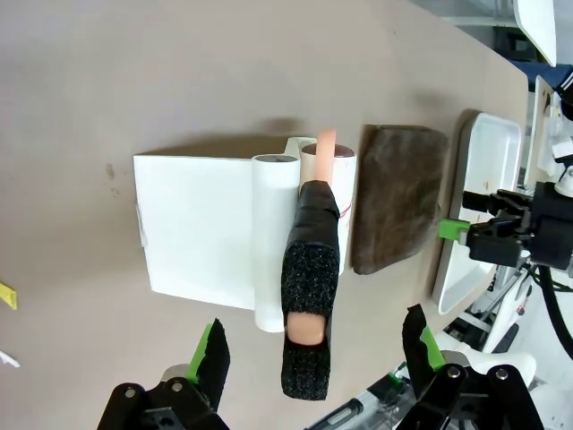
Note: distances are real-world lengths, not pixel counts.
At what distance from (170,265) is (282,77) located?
0.167 metres

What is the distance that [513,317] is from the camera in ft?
6.902

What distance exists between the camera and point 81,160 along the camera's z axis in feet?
0.577

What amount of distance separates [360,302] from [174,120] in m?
0.315

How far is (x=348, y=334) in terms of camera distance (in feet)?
1.359

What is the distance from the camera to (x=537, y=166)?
1.481 m

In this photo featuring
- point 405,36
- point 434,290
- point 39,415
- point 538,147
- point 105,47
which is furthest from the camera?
point 538,147

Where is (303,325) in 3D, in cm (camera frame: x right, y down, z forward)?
(0.6, 4.1, 12.2)

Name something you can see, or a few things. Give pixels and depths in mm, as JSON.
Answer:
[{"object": "white stand", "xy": [193, 223], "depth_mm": 200}]

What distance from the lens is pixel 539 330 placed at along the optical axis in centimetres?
271.4

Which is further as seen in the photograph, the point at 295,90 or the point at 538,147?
the point at 538,147

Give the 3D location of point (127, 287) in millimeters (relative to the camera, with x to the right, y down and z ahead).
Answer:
(-119, 50, 220)

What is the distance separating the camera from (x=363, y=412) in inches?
34.26

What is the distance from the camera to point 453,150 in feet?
1.428

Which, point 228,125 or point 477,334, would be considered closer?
point 228,125

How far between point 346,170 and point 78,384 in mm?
285

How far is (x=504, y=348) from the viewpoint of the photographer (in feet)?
7.403

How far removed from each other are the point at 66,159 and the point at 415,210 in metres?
0.375
